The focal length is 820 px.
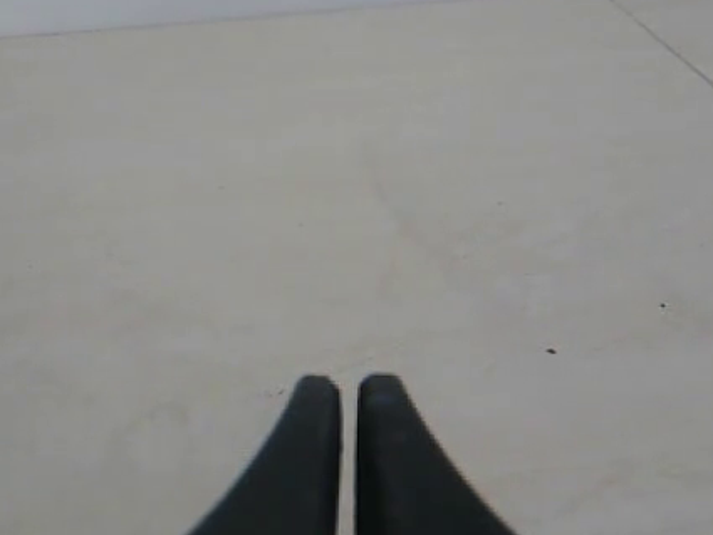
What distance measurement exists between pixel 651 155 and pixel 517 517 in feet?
0.88

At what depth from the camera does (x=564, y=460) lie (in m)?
0.32

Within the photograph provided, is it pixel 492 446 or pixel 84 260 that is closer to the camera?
pixel 492 446

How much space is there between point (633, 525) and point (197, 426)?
0.540ft

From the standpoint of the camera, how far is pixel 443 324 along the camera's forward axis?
373mm

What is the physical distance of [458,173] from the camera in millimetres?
471

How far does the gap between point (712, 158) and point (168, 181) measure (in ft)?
1.03

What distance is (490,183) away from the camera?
0.46 m

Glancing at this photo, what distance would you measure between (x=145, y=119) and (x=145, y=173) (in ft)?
0.22

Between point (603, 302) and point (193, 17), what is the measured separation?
0.42 meters

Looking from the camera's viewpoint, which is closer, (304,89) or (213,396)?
(213,396)

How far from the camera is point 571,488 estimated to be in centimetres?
30.5

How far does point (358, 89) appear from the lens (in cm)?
55.6

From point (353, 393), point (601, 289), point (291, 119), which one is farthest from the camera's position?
point (291, 119)

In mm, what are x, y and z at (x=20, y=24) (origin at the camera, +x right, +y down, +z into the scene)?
(-257, -186, 627)

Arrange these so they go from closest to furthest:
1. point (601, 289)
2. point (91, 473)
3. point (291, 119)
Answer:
point (91, 473), point (601, 289), point (291, 119)

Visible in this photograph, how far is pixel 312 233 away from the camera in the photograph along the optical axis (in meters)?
0.43

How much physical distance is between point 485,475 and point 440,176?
203 mm

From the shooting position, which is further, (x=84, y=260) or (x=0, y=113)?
(x=0, y=113)

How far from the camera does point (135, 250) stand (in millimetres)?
420

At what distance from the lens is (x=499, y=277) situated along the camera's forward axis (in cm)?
39.8

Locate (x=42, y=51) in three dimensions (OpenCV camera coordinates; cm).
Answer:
(-23.5, -16.2, 61.5)

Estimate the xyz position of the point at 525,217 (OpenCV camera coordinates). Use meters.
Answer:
(0.090, -0.027, 0.436)
